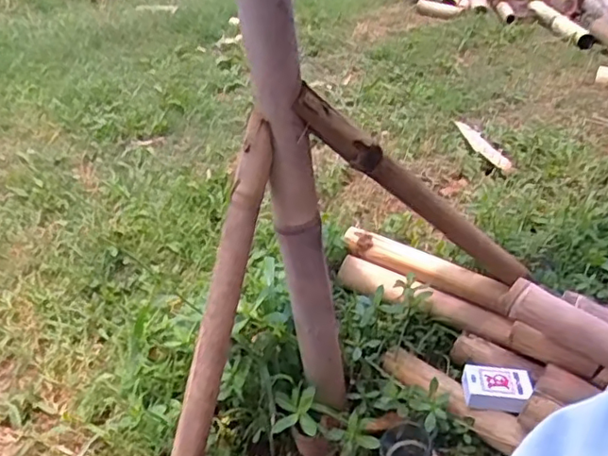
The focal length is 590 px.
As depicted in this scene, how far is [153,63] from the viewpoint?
2.02 m

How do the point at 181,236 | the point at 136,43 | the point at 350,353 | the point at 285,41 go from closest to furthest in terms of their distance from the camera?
the point at 285,41 < the point at 350,353 < the point at 181,236 < the point at 136,43

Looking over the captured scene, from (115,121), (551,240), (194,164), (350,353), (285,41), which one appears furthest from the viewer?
(115,121)

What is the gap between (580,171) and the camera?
1264 millimetres

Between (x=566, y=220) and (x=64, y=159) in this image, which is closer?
(x=566, y=220)

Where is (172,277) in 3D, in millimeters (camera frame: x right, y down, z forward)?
(-239, 92, 1134)

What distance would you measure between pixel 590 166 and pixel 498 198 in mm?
243

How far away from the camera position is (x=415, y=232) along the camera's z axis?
111.3cm

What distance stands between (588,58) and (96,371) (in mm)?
1585

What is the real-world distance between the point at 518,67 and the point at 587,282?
97.3 centimetres

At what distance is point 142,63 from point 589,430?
1984 millimetres

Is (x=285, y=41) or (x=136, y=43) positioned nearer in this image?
(x=285, y=41)

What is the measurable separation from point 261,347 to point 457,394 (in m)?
0.30

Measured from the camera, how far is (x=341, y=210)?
1.25m

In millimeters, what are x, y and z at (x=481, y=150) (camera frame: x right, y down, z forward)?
(429, -187, 1400)

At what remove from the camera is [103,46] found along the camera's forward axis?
221.8cm

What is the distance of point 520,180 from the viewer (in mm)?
1258

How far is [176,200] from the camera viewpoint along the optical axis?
1.27m

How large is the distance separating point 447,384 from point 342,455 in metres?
0.19

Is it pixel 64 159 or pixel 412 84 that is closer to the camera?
pixel 64 159

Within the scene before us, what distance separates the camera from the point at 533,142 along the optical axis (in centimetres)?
136.6

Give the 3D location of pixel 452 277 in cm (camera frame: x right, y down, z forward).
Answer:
(25.5, 8.4, 99.4)

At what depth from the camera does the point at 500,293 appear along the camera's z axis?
3.159 ft
